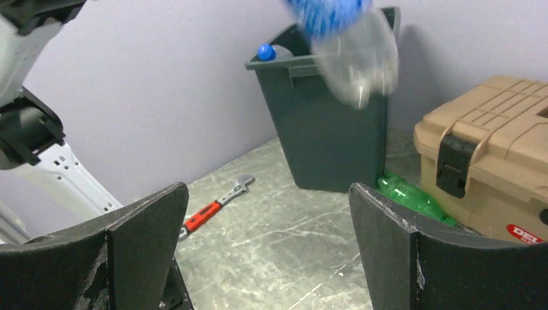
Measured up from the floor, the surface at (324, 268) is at 0.000 m.
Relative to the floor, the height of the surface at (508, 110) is 0.217 m.
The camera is 0.488 m above the floor.
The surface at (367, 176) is 0.063 m above the floor.
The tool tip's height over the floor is 0.391 m.
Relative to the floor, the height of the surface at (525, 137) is 0.213 m.
